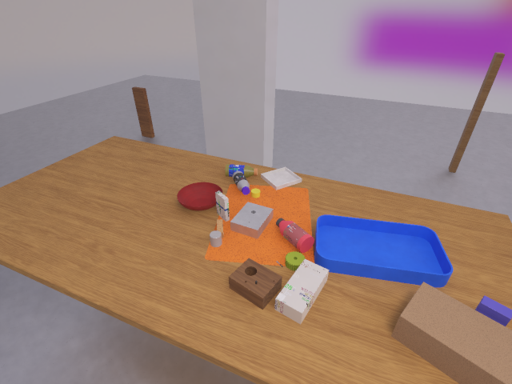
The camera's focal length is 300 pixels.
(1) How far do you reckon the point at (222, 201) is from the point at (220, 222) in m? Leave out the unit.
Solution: 0.069
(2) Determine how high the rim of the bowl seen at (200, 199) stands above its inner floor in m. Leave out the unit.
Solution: 0.045
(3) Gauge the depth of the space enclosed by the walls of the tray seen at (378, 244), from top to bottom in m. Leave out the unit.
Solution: 0.042
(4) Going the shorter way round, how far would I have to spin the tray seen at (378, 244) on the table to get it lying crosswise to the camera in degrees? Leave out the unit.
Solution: 11
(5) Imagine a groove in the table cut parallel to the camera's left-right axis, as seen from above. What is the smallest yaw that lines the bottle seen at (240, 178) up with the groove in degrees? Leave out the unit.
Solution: 73
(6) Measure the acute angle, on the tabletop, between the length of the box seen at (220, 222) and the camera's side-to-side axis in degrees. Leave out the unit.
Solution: 83
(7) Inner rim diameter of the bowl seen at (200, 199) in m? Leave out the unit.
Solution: 0.162
